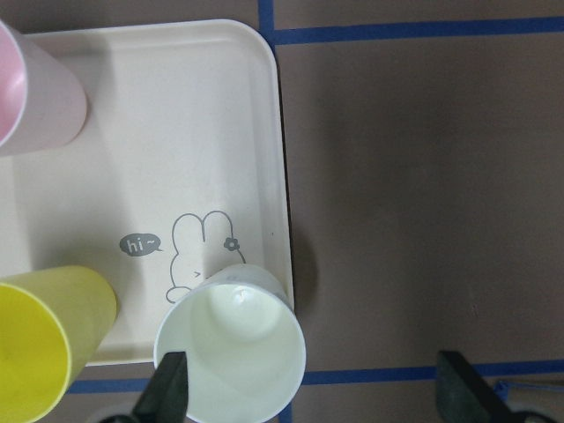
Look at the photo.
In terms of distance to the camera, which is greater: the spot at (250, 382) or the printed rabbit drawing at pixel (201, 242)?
the printed rabbit drawing at pixel (201, 242)

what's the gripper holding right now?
nothing

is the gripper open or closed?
it's open, with its two dark fingers spread apart.

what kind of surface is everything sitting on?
a brownish-grey surface with blue lines

